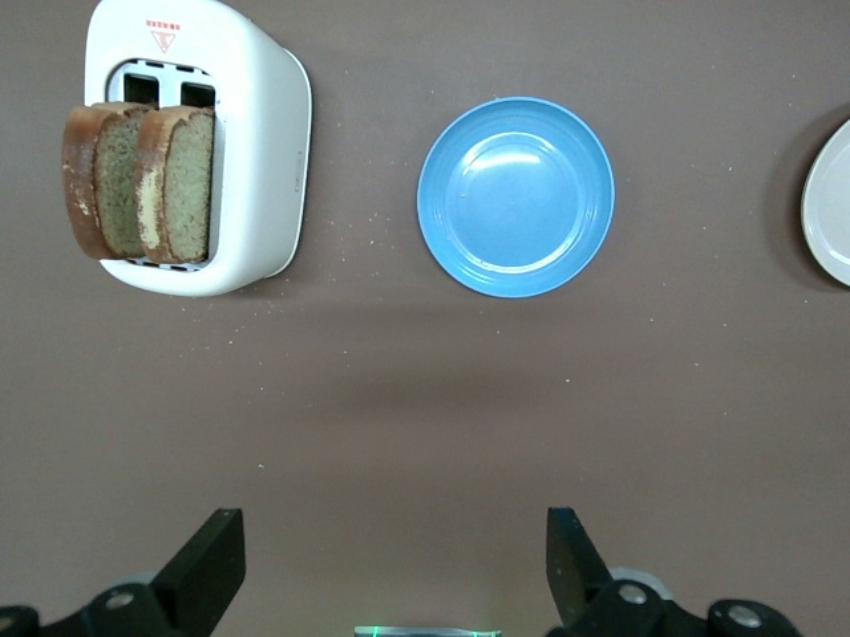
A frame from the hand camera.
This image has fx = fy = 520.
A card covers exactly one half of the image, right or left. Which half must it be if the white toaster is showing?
right
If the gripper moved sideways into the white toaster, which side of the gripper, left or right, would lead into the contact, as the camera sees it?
left
